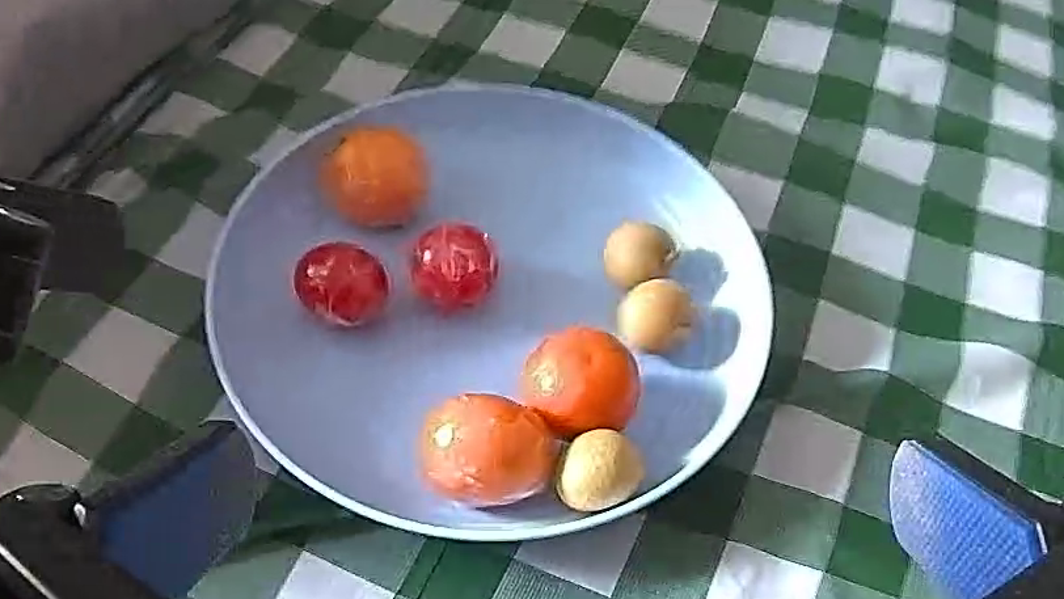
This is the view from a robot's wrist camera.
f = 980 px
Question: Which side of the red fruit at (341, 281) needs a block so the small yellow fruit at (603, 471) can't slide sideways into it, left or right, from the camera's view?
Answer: Right.

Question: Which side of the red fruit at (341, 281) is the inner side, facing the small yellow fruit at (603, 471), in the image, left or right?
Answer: Right.

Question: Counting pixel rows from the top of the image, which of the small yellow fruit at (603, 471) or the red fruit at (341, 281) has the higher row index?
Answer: The small yellow fruit.

